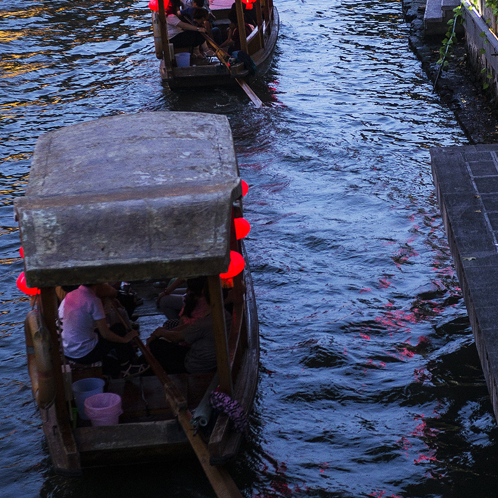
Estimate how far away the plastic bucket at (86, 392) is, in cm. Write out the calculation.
Endpoints: (83, 378), (83, 418)
Real span ≈ 29.8 cm
Span in pixels = 418 − 378 = 40 px
Focal length ≈ 1020 px
Distance from the camera = focal length × real span ÷ span in pixels = 1020 × 29.8 ÷ 40 = 759.9 cm
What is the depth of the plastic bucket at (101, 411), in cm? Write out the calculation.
Endpoints: (84, 409), (122, 409)
Real span ≈ 27.1 cm
Span in pixels = 122 − 84 = 38 px
Distance from the camera = focal length × real span ÷ span in pixels = 1020 × 27.1 ÷ 38 = 727.4 cm
